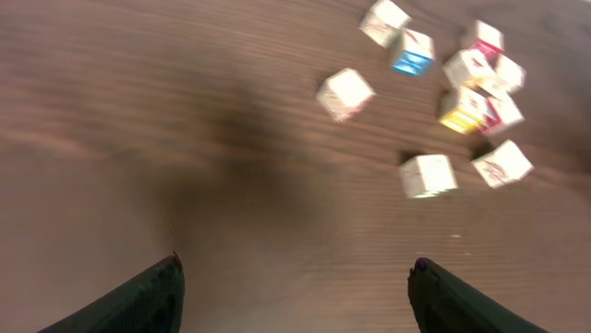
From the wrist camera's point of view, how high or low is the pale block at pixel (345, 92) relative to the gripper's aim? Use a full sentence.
The up/down move of the end effector in its own frame that lines it up with the pale block at pixel (345, 92) is 16 millimeters up.
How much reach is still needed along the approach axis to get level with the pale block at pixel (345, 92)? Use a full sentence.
The forward distance from the fingertips along the approach axis to the pale block at pixel (345, 92) is 187 millimeters.
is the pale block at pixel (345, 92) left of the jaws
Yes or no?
no
